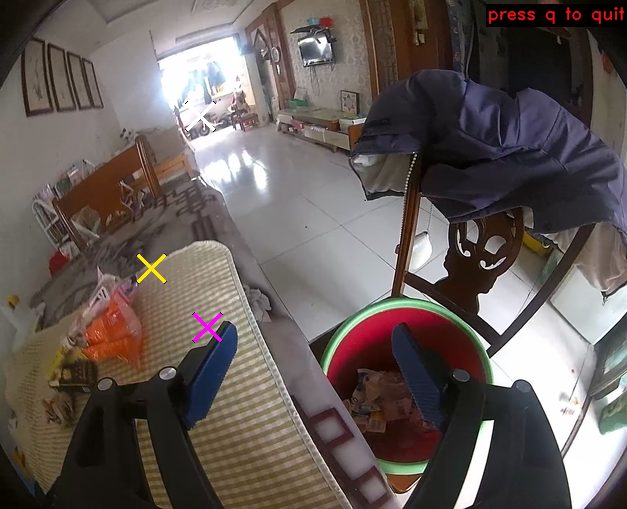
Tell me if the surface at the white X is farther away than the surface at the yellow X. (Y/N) Y
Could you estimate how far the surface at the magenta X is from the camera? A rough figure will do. In this image, the depth of the surface at the magenta X is roughly 27 centimeters.
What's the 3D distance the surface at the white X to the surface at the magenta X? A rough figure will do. The real-world distance between the surface at the white X and the surface at the magenta X is approximately 540 centimeters.
